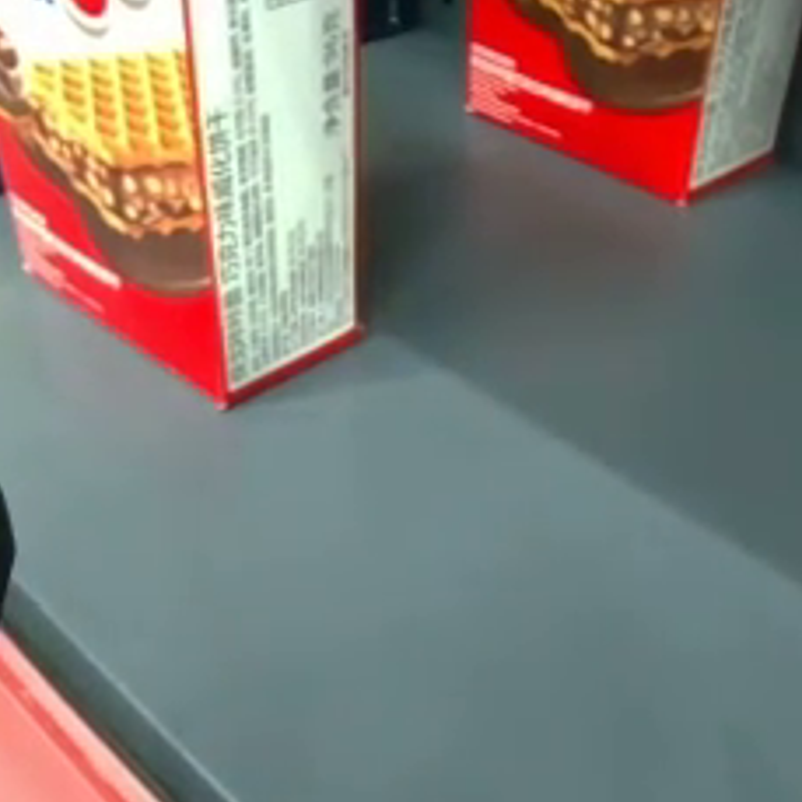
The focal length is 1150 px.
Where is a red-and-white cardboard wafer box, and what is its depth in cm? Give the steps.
Location: (635, 26)
Edge pixels: (471, 68), (789, 68)
Size in the image = 789 - 471 = 318 px
Actual size ≈ 11.3 cm
Depth = focal length · actual size / size in the image = 1150 · 11.3 / 318 = 40.9 cm
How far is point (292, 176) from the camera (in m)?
0.28
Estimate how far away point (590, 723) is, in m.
0.23
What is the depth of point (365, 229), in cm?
37.8
